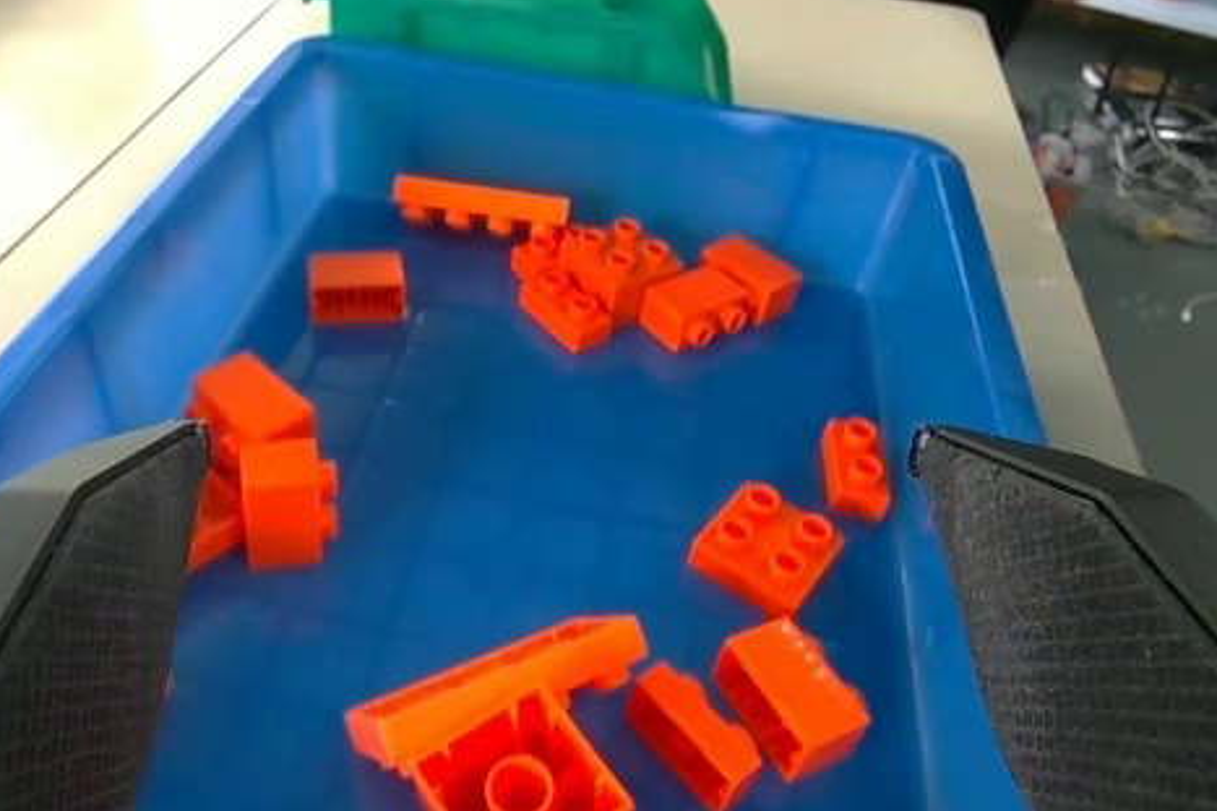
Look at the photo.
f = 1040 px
Edge to edge, the orange brick at pixel (801, 713) spans 0.022 m.
